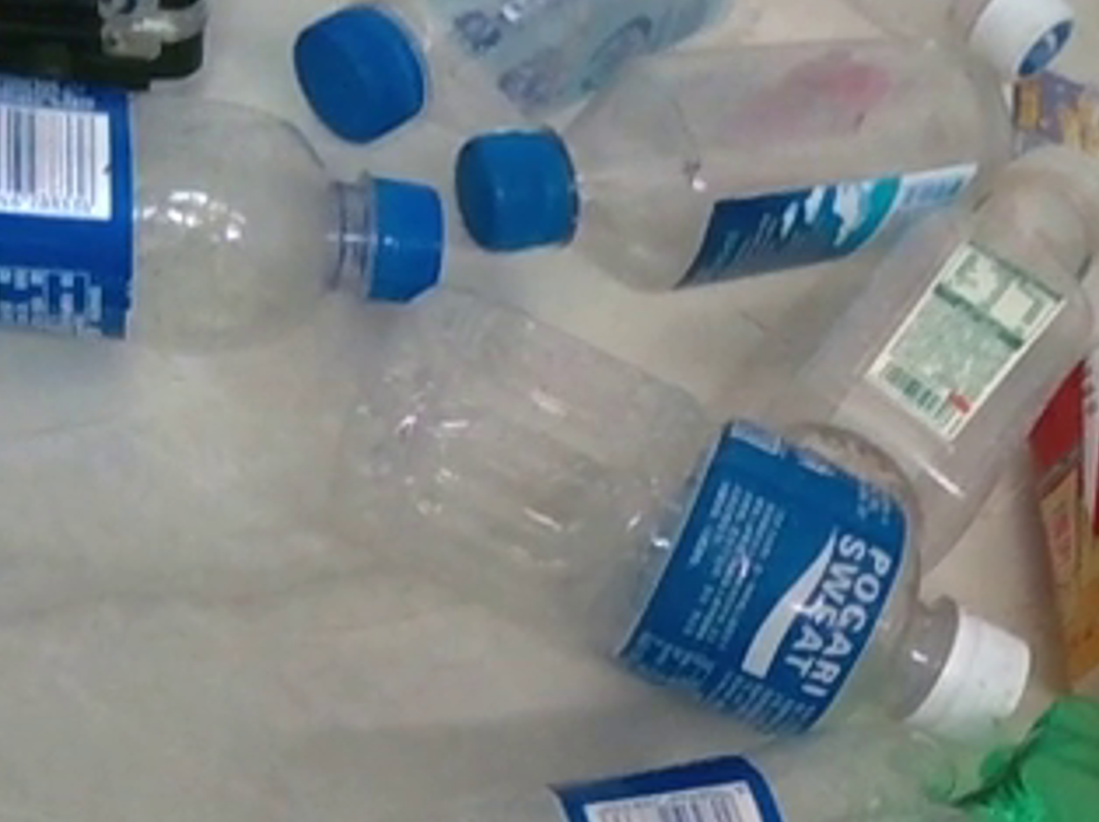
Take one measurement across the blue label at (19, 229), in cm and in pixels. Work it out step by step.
Real span ≈ 5.2 cm
Edge pixels: (17, 328), (23, 80)
Apparent span = √((23 − 17)² + (328 − 80)²) = 248 px
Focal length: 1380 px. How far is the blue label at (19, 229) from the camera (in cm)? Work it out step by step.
Depth = focal length × real span / apparent span = 1380 × 5.2 / 248 = 28.9 cm
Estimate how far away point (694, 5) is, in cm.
42.1
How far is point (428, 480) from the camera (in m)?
0.287
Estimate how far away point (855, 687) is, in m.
0.301
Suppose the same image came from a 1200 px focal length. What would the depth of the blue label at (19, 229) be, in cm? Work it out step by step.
Depth = focal length × real span / apparent span = 1200 × 5.2 / 248 = 25.2 cm
